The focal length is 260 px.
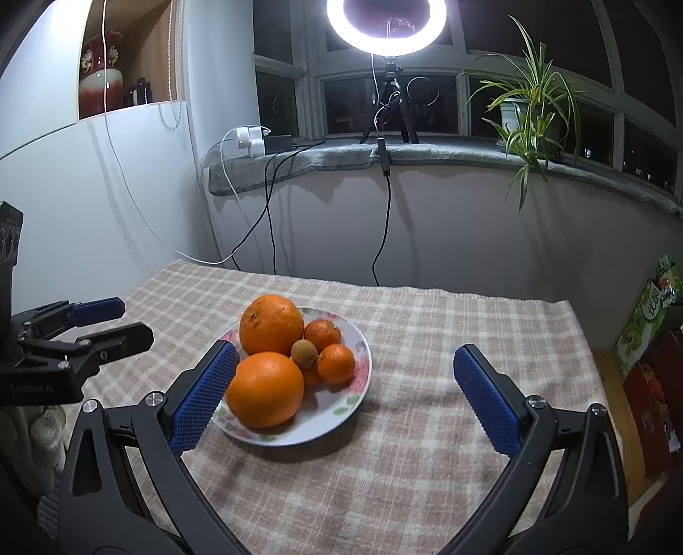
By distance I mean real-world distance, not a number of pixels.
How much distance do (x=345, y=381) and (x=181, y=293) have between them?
0.37 meters

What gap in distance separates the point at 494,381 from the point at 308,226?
0.53 meters

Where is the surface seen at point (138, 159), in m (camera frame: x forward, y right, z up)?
(0.416, -0.455, 0.246)

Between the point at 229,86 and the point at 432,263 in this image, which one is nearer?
the point at 432,263

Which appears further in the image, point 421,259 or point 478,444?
point 421,259

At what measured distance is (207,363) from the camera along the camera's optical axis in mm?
88

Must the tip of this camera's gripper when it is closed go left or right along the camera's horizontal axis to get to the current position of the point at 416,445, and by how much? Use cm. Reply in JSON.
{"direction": "right", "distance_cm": 6.2}

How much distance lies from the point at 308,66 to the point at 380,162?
1.00 metres

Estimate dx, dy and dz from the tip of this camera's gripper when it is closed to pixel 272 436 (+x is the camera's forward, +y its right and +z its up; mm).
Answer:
(52, -60, -101)

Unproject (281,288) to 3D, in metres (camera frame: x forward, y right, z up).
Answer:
(0.422, -0.101, -0.031)

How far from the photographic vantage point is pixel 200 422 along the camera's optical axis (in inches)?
2.79

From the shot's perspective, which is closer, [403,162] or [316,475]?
[316,475]

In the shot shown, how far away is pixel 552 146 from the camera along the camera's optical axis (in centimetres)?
26.5

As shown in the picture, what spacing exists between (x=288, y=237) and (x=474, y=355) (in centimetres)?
55.6

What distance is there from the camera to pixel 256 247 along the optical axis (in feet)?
2.16

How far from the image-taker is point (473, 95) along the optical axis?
87.4 centimetres

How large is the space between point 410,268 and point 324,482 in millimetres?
448

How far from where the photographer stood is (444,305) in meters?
0.35

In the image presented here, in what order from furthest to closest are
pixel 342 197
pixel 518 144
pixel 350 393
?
1. pixel 342 197
2. pixel 518 144
3. pixel 350 393

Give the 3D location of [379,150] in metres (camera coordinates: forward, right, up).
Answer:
(0.424, 0.063, 0.207)

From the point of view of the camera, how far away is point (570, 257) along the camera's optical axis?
39.6cm

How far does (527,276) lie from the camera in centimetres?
45.4

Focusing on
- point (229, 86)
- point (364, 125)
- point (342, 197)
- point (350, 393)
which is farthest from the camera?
point (364, 125)

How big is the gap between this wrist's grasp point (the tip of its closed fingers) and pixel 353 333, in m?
0.15

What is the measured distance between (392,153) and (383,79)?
8.36 inches

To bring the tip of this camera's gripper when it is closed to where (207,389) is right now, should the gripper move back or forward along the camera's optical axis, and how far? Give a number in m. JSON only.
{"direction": "back", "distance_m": 0.049}

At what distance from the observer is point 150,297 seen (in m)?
0.42
